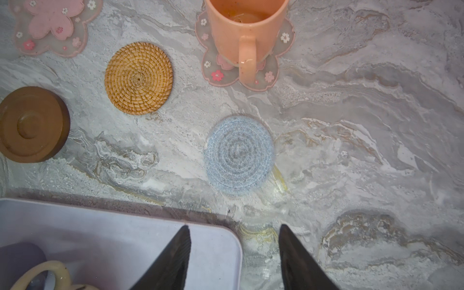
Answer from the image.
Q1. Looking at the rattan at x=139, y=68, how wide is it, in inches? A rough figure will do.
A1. about 4 inches

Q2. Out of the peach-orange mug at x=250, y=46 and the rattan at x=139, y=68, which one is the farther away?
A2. the rattan

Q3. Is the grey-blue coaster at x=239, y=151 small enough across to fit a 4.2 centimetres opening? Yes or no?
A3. no

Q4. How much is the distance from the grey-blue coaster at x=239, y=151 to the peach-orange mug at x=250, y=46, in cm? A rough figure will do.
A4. about 13 centimetres

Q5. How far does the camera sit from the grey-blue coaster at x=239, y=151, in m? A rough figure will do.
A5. about 0.24 metres

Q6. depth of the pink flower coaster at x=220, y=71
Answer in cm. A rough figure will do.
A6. about 25 centimetres

